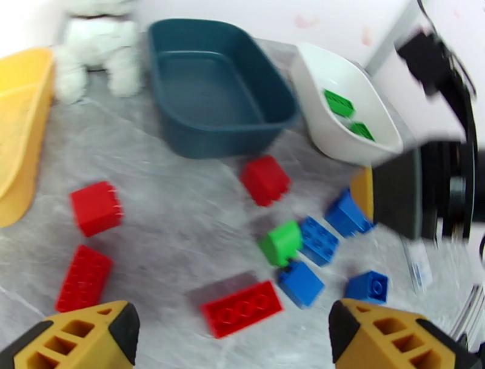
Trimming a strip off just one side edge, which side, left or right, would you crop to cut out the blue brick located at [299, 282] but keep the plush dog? right
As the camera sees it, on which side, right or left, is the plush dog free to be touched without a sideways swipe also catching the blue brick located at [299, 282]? left
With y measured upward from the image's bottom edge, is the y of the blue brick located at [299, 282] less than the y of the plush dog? yes
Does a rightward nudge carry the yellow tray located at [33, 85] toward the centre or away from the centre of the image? toward the centre
